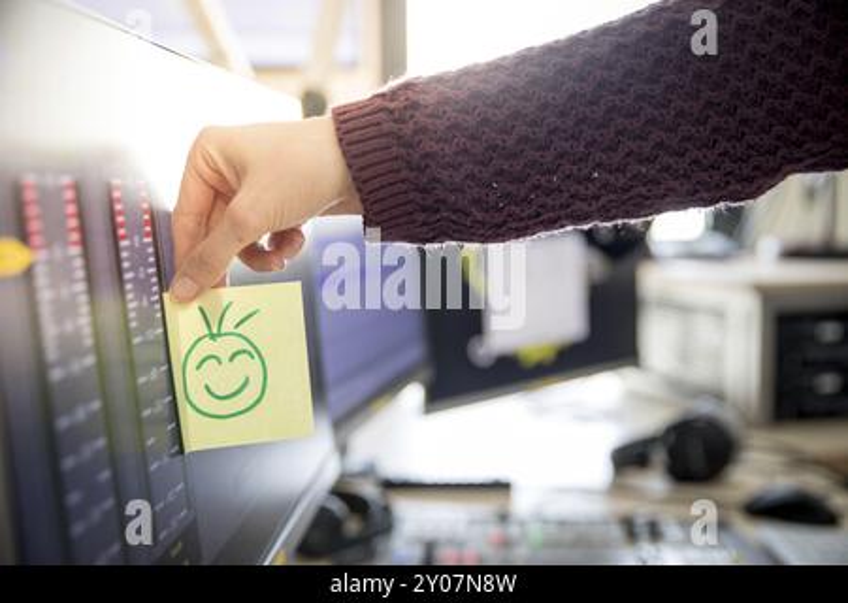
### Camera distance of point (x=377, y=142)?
72.3 centimeters

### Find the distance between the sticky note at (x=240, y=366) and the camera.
70.4 centimeters

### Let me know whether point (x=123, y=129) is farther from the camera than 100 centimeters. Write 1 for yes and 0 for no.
0

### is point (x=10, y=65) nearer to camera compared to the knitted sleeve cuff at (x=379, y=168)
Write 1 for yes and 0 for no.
1

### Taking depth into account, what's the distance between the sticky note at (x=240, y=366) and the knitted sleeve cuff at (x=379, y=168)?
14.1 centimeters

